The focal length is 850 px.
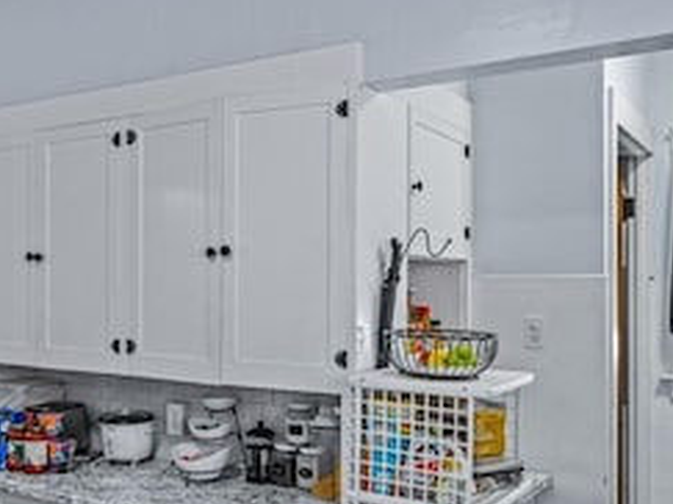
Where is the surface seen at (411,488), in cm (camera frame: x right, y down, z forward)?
(19, 65, 232)

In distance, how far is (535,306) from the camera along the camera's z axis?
11.0ft

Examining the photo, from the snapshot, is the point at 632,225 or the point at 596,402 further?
the point at 632,225

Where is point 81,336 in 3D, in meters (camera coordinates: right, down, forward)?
(-0.94, 0.31, 3.04)

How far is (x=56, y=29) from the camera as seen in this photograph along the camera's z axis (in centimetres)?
323

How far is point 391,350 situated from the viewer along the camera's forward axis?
8.18ft

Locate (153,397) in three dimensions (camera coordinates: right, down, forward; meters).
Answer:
(-0.73, 0.58, 3.31)

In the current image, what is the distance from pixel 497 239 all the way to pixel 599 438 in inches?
32.8

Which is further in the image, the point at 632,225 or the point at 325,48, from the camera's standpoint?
the point at 632,225

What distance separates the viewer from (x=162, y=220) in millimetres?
2870

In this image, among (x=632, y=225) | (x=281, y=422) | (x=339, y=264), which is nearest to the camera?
(x=339, y=264)

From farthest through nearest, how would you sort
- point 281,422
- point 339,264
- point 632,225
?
1. point 632,225
2. point 281,422
3. point 339,264

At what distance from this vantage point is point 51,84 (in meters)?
3.23

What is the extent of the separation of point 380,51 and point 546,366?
1.43m

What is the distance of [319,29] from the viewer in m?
2.66

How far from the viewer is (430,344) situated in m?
2.38

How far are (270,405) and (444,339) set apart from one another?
97 cm

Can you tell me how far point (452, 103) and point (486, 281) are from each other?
0.70 m

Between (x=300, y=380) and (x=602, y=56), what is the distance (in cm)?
121

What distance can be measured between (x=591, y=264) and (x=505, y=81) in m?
0.77

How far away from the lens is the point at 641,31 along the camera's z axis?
219cm

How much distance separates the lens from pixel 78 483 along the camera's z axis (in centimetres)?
281
